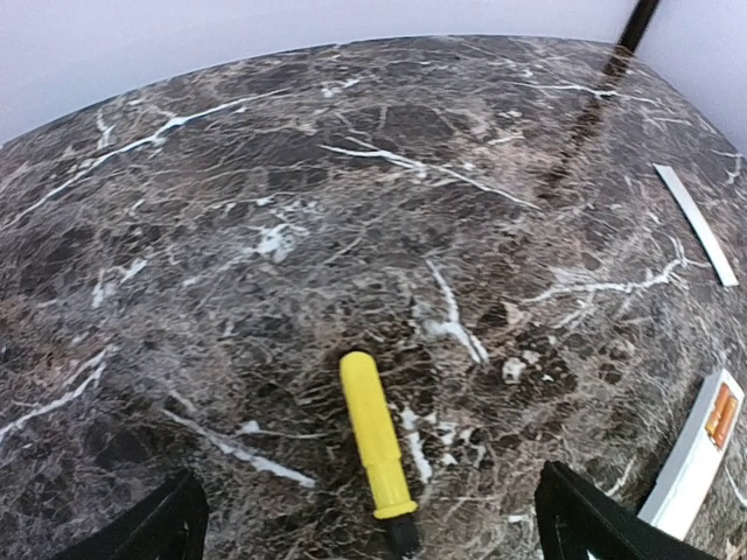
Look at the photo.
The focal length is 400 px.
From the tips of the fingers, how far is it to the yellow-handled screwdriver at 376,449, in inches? 3.1
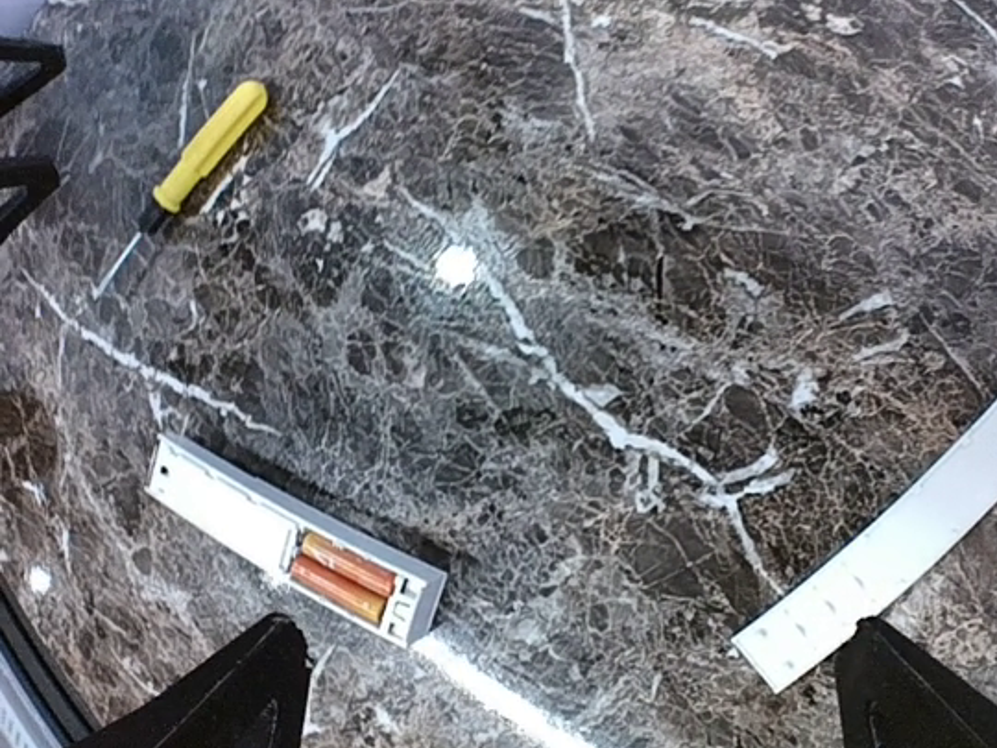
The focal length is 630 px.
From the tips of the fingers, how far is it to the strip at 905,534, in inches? 6.4
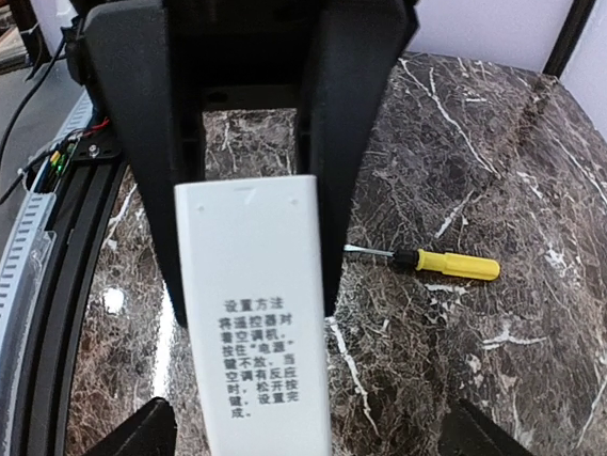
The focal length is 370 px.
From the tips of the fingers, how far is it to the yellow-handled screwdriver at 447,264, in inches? 9.5
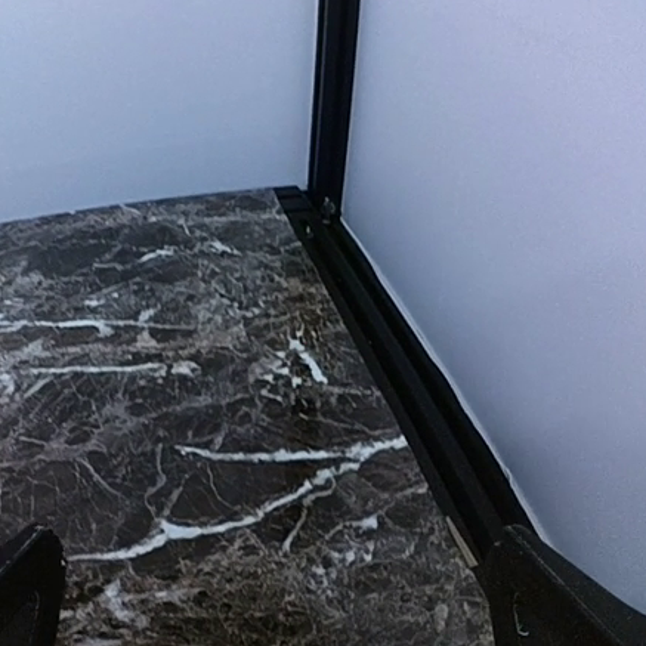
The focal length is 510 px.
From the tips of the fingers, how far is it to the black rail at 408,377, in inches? 9.4
